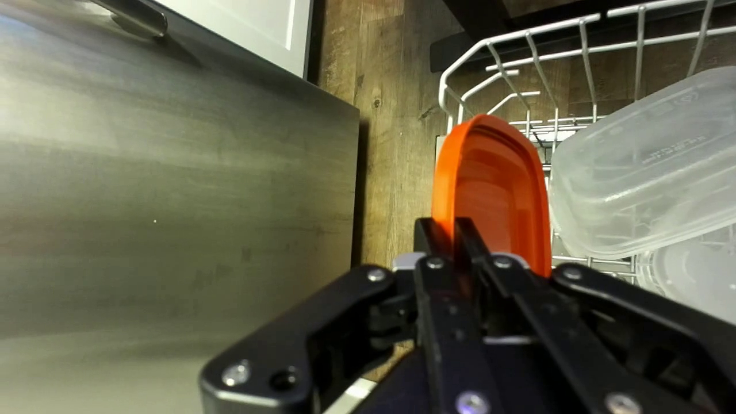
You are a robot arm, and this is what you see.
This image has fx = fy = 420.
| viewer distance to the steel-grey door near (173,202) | 69.5 cm |
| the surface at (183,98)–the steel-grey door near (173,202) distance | 17.6 cm |
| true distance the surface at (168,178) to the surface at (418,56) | 79.7 cm |
